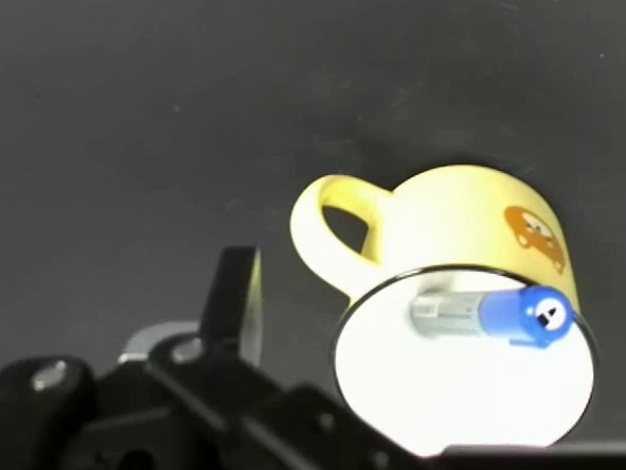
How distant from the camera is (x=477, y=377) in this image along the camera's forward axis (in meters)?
0.278

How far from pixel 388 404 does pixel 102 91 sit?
184 mm

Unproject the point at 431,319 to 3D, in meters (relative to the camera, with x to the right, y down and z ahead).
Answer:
(0.041, 0.029, 0.272)

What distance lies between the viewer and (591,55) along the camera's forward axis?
11.69 inches

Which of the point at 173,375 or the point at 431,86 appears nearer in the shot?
the point at 173,375

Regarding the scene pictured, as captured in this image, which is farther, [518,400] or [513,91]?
[513,91]

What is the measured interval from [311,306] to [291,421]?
30.0 cm

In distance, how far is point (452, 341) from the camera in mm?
275

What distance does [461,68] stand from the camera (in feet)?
1.016

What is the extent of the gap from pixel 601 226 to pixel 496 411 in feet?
0.348

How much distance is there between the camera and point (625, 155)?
0.318m

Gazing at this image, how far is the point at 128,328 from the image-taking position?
425mm

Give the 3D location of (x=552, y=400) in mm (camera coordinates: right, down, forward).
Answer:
(85, 58, 278)

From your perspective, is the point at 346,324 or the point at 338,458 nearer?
the point at 338,458

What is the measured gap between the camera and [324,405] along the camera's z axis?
3.79 inches

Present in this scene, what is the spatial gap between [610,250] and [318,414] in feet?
0.927

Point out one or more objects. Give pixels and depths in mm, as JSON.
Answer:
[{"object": "yellow mug", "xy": [455, 224], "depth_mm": 291}, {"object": "marker", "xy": [493, 313], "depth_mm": 253}]

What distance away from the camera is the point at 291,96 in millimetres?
330
